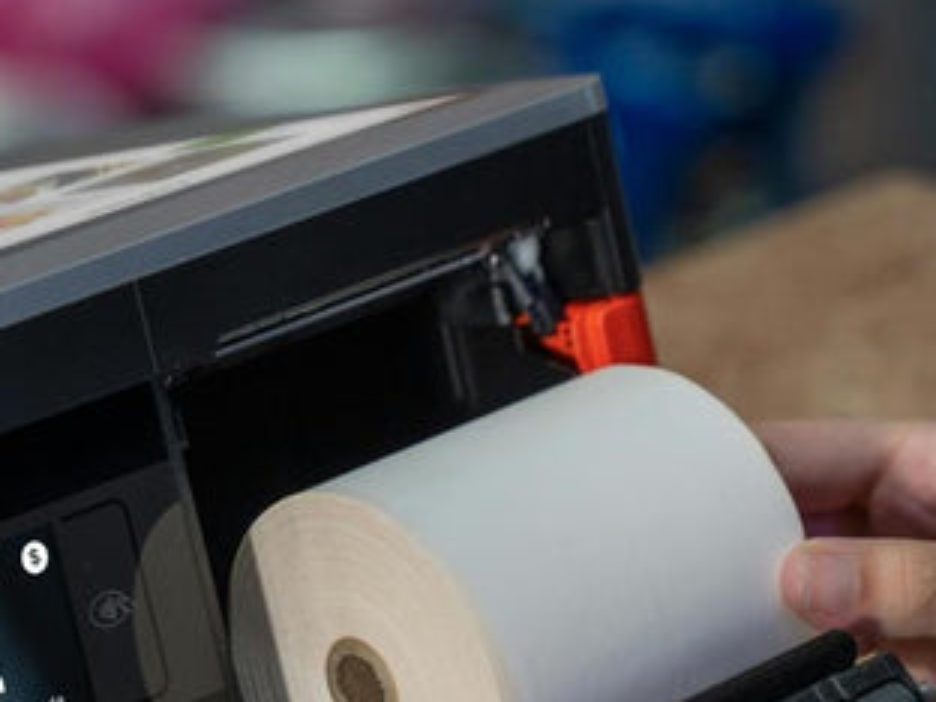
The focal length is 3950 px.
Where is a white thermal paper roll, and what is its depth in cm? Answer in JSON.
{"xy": [508, 601], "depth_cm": 76.1}
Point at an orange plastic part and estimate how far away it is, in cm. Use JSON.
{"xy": [604, 334], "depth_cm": 85.2}
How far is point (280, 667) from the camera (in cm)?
81.6
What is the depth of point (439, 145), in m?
0.83
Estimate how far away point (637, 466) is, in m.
0.79
